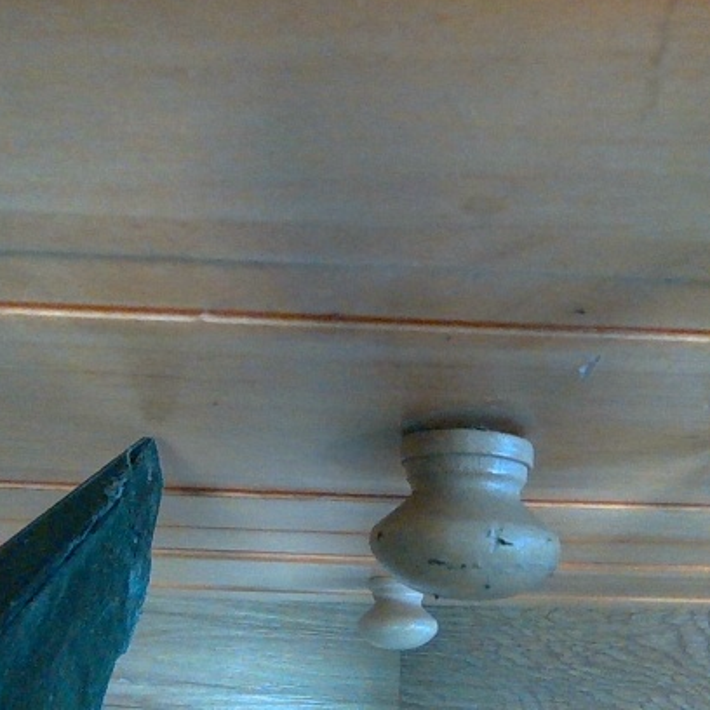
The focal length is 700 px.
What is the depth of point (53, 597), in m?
0.071
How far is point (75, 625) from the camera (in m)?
0.076
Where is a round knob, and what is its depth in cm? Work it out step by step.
Pixel: (395, 623)
Edges: (371, 608), (437, 625)
Apparent span = √((437 − 371)² + (625 − 608)²) = 68 px
Real span ≈ 2.1 cm
Distance = focal length × real span ÷ apparent span = 700 × 2.1 ÷ 68 = 21.6 cm
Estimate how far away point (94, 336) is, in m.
0.074
